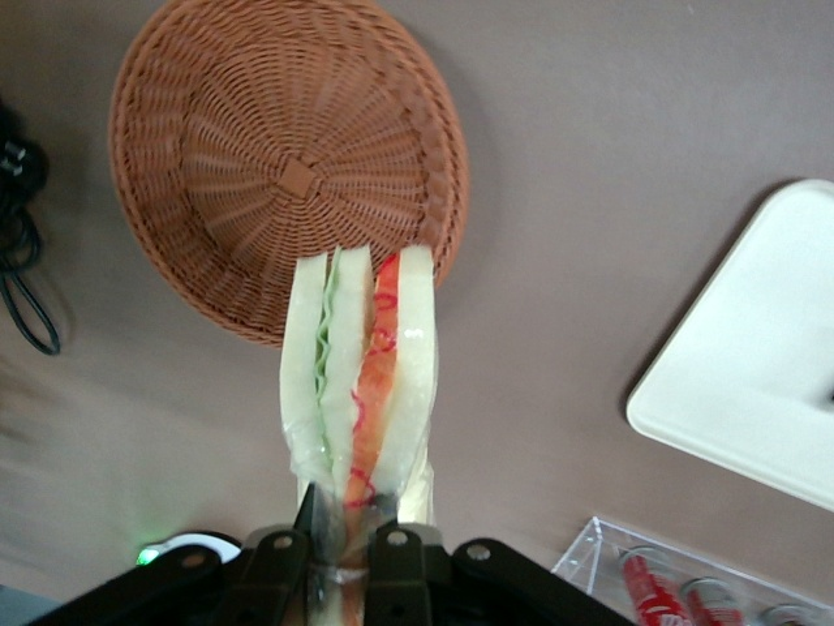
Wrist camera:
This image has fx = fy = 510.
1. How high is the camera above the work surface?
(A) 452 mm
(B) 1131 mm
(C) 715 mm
A
